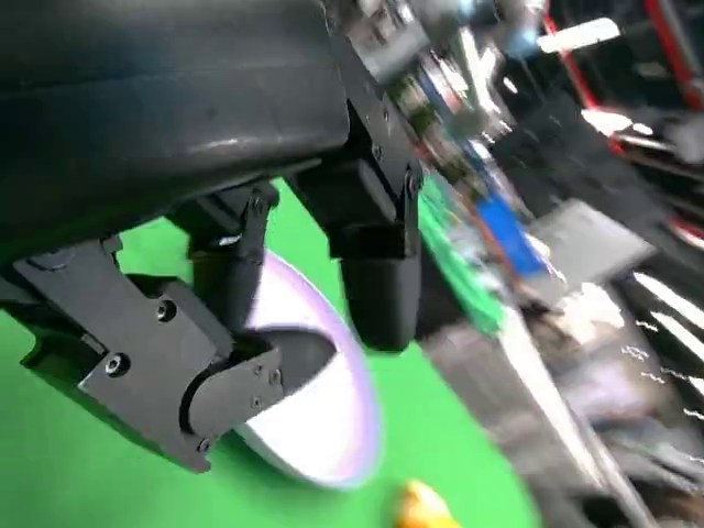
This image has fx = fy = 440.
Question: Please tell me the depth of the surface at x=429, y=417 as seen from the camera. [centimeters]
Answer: Looks like 54.4 centimeters.

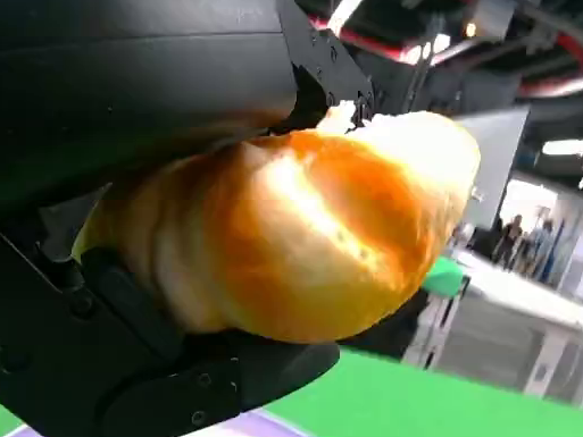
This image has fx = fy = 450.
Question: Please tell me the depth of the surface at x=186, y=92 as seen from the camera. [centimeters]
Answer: Looks like 6.8 centimeters.

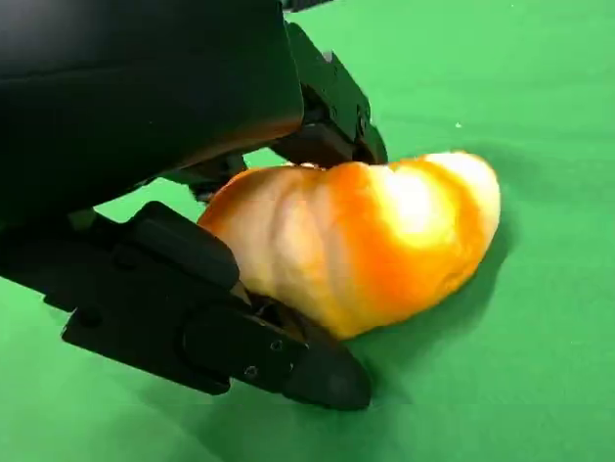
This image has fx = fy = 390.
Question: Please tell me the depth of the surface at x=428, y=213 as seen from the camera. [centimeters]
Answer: Looks like 11.0 centimeters.

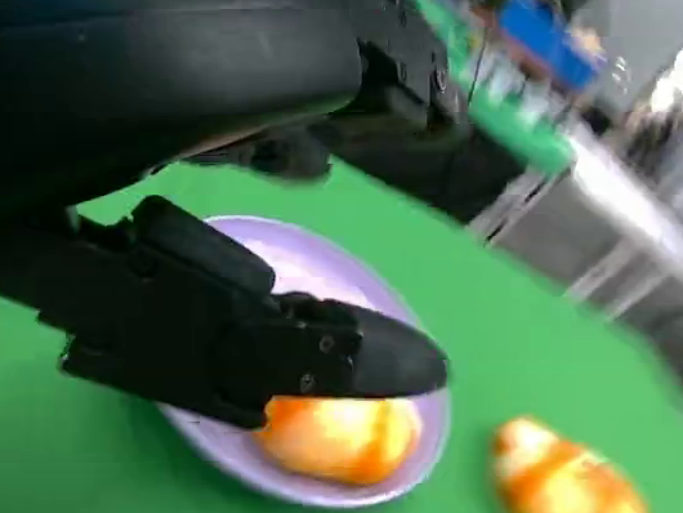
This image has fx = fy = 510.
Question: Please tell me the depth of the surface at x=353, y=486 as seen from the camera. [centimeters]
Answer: Looks like 26.6 centimeters.

